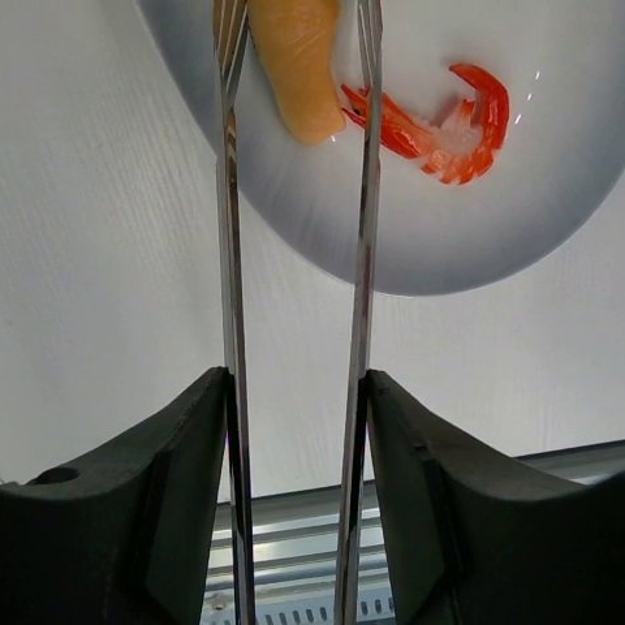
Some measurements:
<question>How far do I need to slide sideways to line up with the white plate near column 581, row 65 (centimeters)? Number only. Count right as positive.</question>
<answer>11.4</answer>
<question>Identify whether the shrimp is left or right of the gripper in the image.</question>
<answer>right</answer>
<question>Distance from the jaw tips to the shrimp along the approach axis (centimeters)? Number only.</question>
<answer>11.5</answer>
<question>What is the forward (approach-axis) distance from the jaw tips to the white plate (centimeters)? Number only.</question>
<answer>13.1</answer>
